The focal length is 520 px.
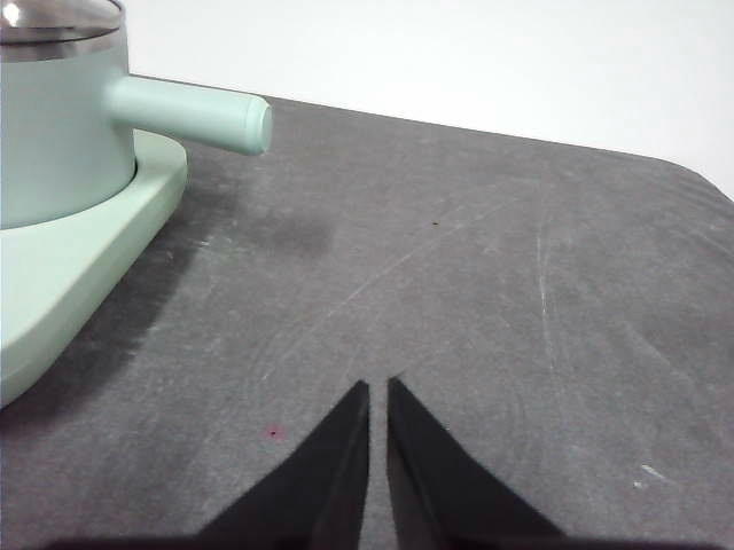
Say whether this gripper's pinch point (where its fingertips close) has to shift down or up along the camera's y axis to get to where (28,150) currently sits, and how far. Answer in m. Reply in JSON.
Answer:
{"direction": "up", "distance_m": 0.088}

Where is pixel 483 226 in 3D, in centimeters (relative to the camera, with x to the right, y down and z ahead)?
(9.7, -4.3, 46.9)

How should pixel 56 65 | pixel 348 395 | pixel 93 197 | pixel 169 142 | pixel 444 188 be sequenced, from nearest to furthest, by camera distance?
pixel 348 395, pixel 56 65, pixel 93 197, pixel 169 142, pixel 444 188

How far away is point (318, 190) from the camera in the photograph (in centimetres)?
47.5

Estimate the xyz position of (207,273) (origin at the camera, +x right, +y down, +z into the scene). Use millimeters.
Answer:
(-112, 0, 344)

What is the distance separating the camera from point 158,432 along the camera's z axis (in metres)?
0.239

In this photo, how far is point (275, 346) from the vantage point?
0.975ft

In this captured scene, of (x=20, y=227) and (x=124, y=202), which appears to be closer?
(x=20, y=227)

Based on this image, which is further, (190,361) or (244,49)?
(244,49)

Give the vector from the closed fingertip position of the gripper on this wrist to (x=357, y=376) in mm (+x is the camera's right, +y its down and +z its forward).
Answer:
(-12, 28, 165)

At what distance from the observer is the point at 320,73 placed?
68.2 centimetres

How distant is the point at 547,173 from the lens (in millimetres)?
612

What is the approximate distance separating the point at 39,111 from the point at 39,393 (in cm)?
13.2

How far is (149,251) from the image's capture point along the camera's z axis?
0.355 meters

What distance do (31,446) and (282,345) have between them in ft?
0.412

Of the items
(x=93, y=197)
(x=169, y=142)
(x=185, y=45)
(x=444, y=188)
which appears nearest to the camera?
(x=93, y=197)

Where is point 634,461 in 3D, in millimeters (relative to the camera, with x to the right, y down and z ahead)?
(134, 98, 270)

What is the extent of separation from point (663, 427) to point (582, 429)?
5.1 cm

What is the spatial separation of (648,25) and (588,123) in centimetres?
13.0

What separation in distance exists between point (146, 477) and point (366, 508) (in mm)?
95

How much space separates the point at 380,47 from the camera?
2.179 ft

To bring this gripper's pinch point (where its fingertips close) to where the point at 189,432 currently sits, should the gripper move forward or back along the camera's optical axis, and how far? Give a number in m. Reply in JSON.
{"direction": "forward", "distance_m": 0.118}

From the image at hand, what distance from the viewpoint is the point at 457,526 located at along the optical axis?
0.222ft

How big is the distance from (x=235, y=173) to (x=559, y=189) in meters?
0.346

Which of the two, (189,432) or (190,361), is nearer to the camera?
(189,432)

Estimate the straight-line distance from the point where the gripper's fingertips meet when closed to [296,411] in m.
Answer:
0.150

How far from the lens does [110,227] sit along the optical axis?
0.892 ft
